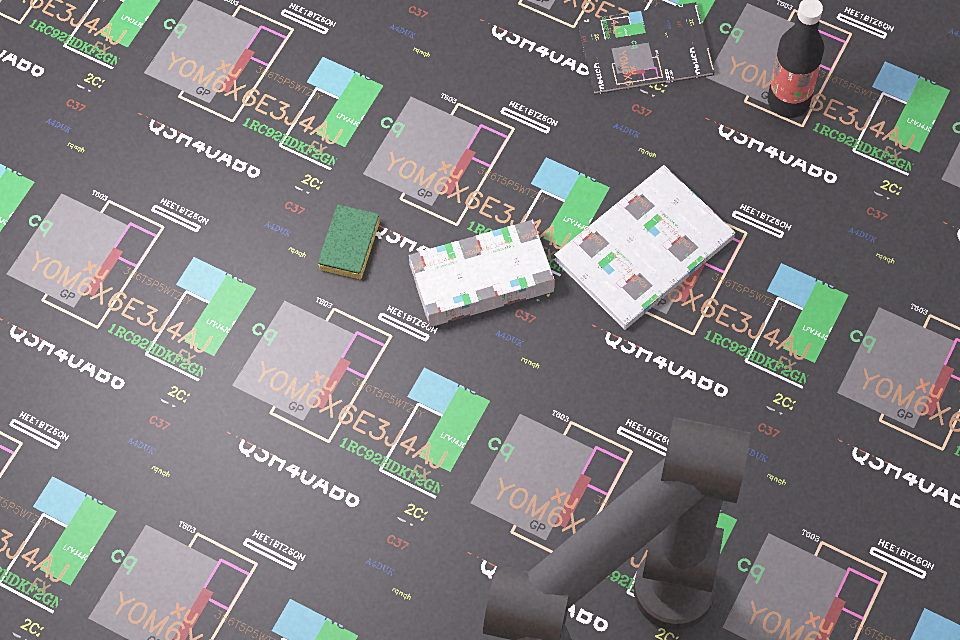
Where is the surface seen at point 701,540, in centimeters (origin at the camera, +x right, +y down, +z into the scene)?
(24.9, 24.8, 227.7)

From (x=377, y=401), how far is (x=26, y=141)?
24.87 inches

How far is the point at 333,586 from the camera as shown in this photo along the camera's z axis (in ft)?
8.332

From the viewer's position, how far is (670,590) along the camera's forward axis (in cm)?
243.4

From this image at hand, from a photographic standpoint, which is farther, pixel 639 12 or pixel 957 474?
pixel 639 12

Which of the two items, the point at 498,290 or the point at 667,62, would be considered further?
the point at 667,62

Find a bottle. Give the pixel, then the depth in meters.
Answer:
[797, 63], 2.677 meters

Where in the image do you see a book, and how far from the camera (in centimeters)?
[645,48], 284.4 centimeters

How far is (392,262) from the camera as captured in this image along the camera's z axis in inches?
107.23

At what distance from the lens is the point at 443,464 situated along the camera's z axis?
2.604 m

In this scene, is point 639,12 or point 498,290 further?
point 639,12

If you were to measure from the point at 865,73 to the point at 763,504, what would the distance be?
65.8cm

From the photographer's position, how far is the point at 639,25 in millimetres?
2860

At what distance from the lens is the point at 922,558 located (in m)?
2.541

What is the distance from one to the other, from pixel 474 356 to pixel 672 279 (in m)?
0.283

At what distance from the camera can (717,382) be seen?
264.4 centimetres

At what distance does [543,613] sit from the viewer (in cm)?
214.3

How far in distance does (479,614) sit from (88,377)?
0.607 metres

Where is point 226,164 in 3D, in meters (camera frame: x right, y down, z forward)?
(-0.349, -0.214, 2.790)
